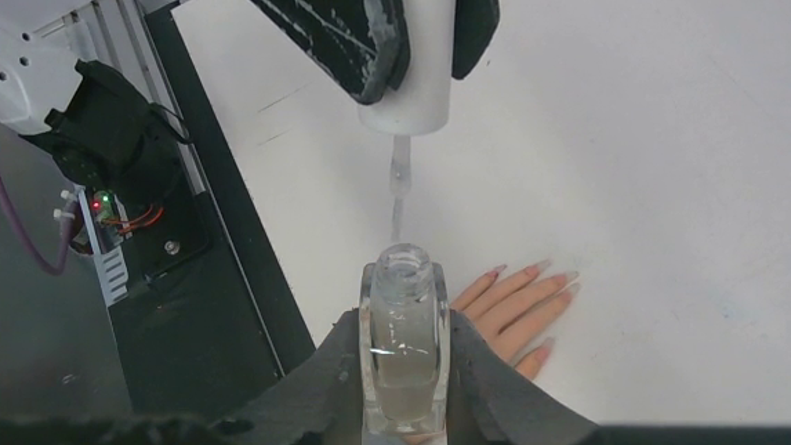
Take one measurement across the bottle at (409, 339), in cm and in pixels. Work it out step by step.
Real span: about 1.9 cm
Opposite edges: (360, 339), (447, 339)
Apparent span = 447 - 360 = 87 px
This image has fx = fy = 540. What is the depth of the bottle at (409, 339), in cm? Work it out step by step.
Depth = focal length * real span / apparent span = 540 * 1.9 / 87 = 11.8 cm
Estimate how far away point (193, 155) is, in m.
0.559
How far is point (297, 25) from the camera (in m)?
0.087
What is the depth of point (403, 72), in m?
0.084
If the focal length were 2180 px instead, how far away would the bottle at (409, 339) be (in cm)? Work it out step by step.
Depth = focal length * real span / apparent span = 2180 * 1.9 / 87 = 47.6 cm
